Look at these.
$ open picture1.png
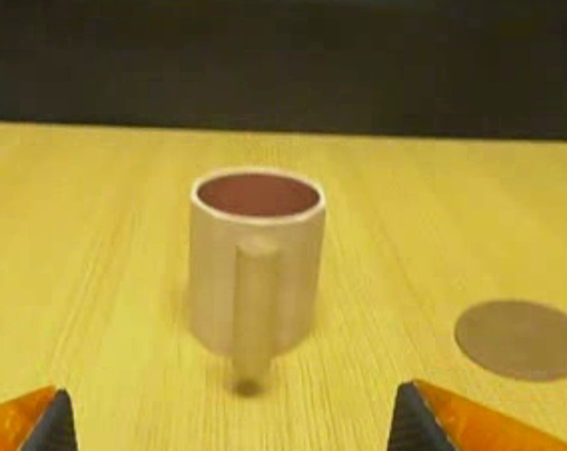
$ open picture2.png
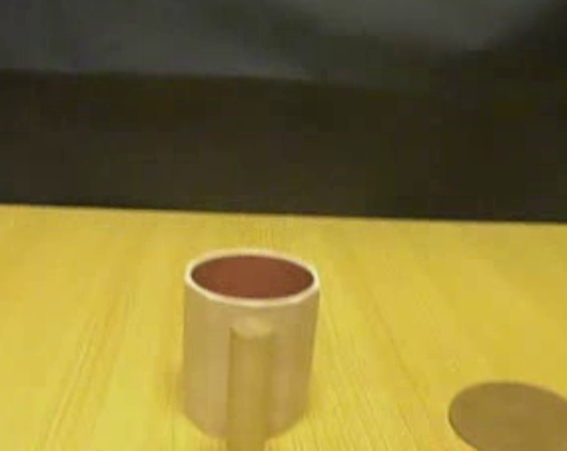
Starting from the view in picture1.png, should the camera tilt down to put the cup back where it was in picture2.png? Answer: no
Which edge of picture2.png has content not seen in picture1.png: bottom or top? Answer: top
